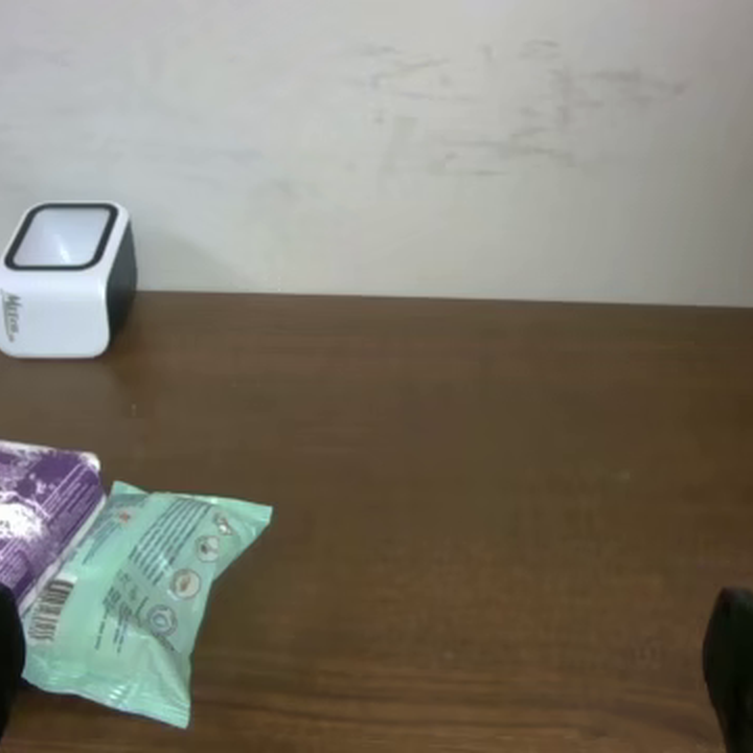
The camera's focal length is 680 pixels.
### How far is the pale green printed plastic packet beyond where the jaws currently end, along the gripper axis? (in centimetres) A rough figure will do. Don't use digits.
thirteen centimetres

### how far left-right is the pale green printed plastic packet relative to the hand
(in centimetres) A rough figure will do. Don't use digits.
left nine centimetres

